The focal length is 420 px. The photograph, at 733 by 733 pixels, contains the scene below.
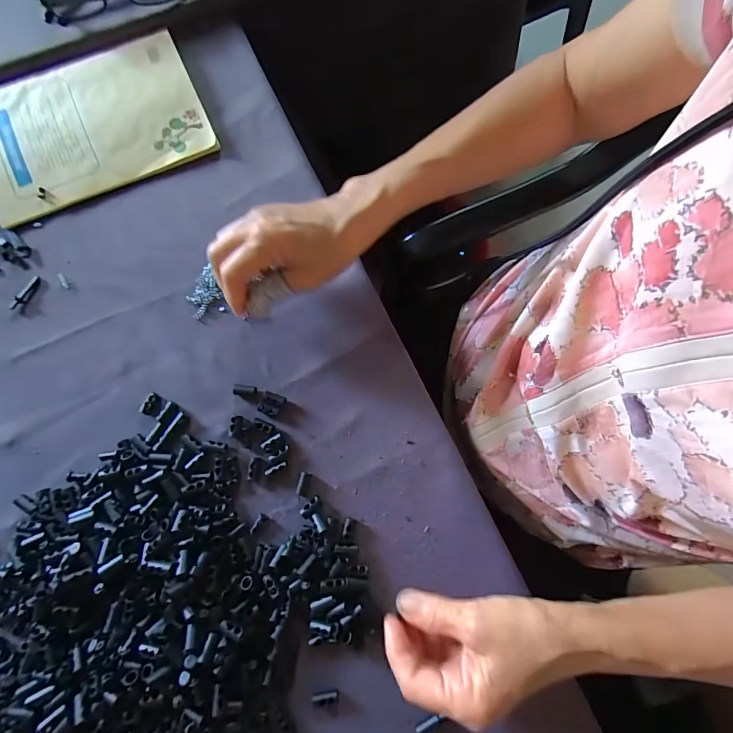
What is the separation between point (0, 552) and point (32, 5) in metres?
0.513

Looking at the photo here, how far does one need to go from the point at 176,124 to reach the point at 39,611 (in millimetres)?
422

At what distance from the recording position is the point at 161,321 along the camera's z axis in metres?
0.372

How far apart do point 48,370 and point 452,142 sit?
0.385m

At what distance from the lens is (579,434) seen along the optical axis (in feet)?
0.908

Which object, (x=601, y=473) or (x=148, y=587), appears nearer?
(x=601, y=473)

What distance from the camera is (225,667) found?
0.984 feet

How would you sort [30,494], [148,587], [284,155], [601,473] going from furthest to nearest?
1. [284,155]
2. [30,494]
3. [148,587]
4. [601,473]

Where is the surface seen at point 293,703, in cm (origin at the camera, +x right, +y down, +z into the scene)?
(-5.2, 24.3, 31.0)

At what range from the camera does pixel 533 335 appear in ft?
1.025

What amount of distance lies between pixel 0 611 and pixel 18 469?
0.104m

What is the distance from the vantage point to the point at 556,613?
0.839ft

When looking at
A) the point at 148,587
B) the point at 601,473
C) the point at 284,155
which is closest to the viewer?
the point at 601,473

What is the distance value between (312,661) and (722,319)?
336 mm

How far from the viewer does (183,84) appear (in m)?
0.408

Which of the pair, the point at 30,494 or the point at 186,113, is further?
the point at 186,113

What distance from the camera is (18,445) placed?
0.357 m

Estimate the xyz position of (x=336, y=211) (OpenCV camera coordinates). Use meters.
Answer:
(-0.021, -0.112, 0.300)

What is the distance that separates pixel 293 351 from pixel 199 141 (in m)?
0.225

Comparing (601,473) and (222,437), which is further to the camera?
(222,437)

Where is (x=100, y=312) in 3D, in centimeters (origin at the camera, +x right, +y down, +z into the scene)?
(-23.4, -4.8, 37.8)

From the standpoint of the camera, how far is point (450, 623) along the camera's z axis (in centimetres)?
26.2

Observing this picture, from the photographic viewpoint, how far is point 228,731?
300mm
